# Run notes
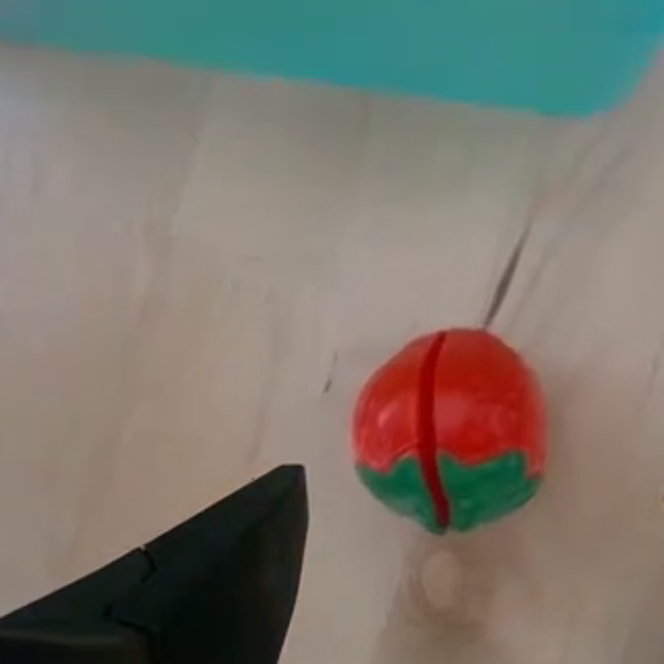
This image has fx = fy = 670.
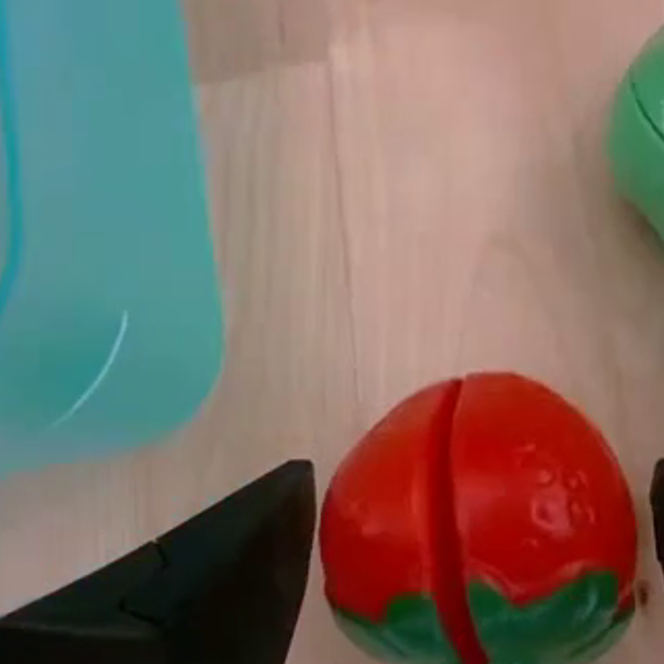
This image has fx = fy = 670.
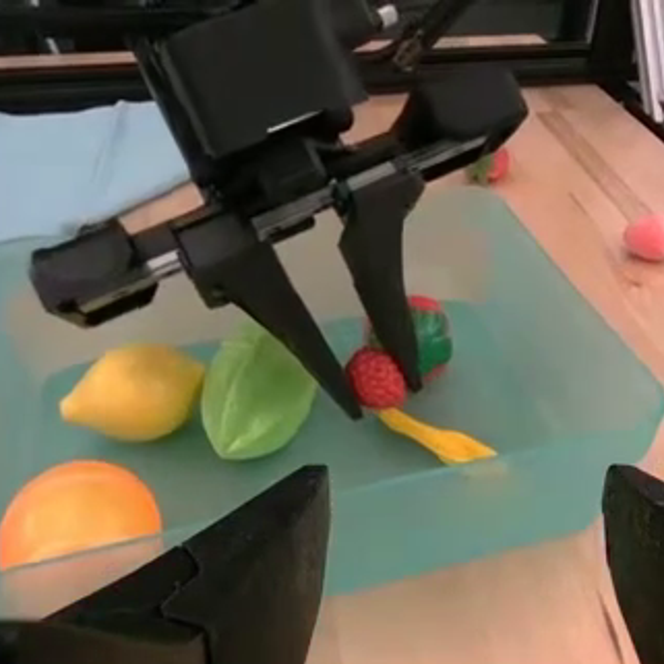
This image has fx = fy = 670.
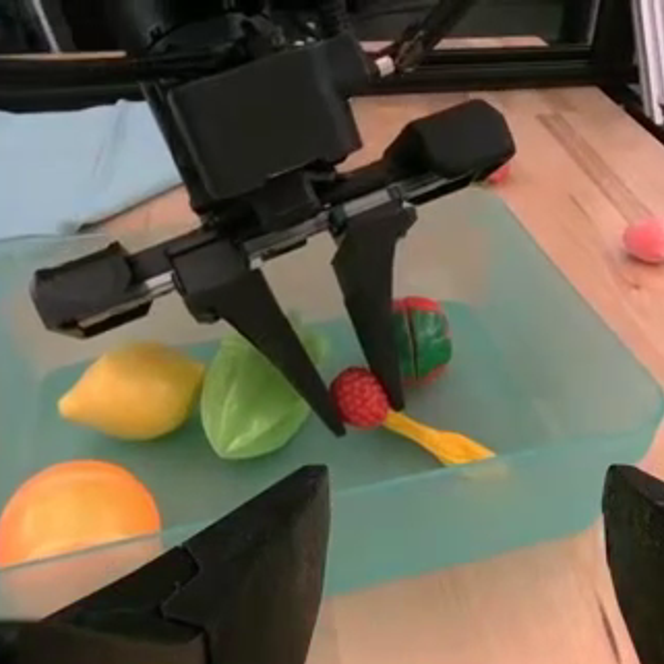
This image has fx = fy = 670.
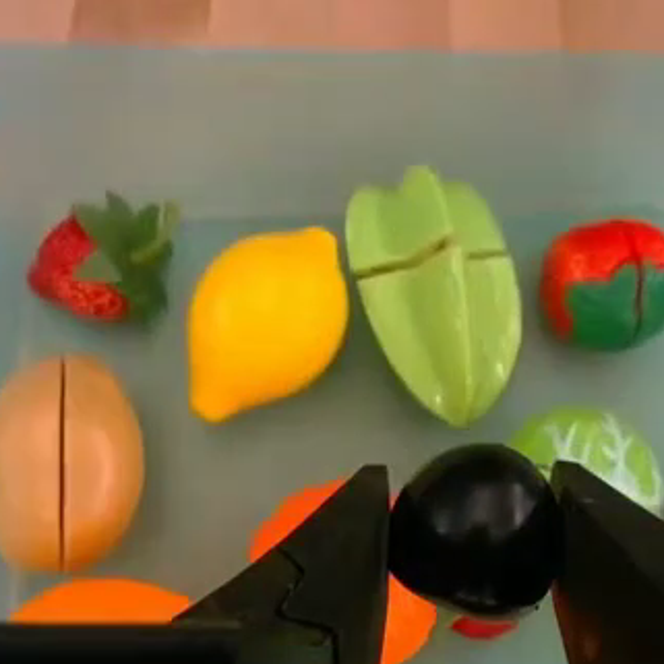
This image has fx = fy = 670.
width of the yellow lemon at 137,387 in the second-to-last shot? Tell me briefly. I'd estimate 4.7 centimetres.
